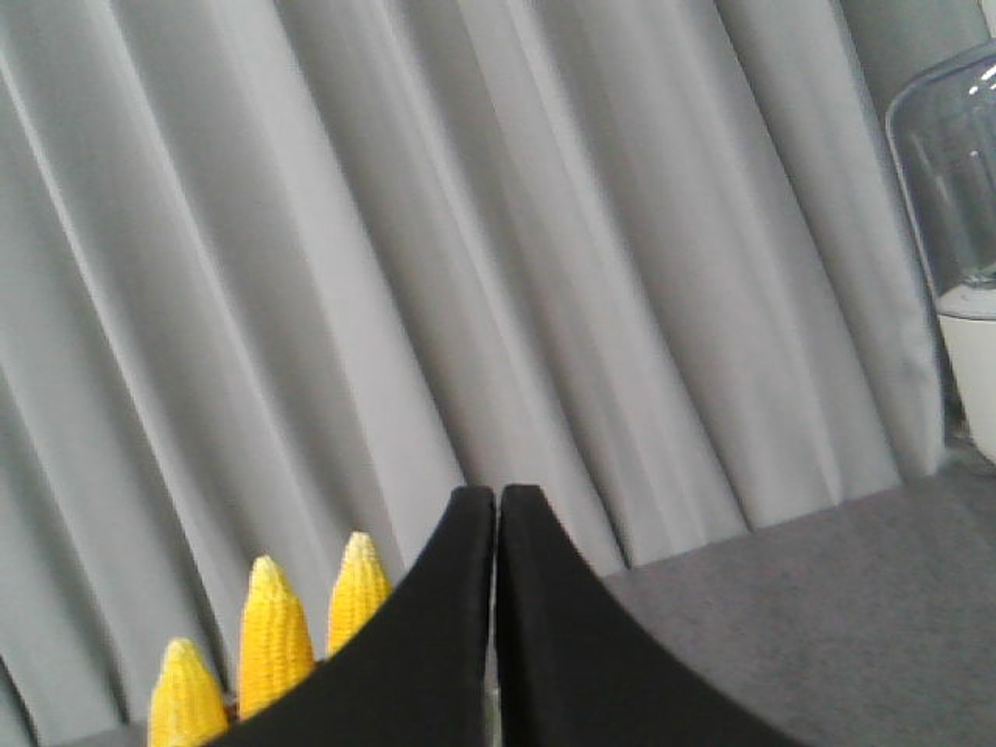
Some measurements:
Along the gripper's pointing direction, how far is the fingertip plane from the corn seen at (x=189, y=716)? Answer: 0.252 m.
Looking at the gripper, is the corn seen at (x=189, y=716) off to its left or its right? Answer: Left.
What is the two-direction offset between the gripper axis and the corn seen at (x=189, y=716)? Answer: 0.179 m to the left / 0.295 m down.
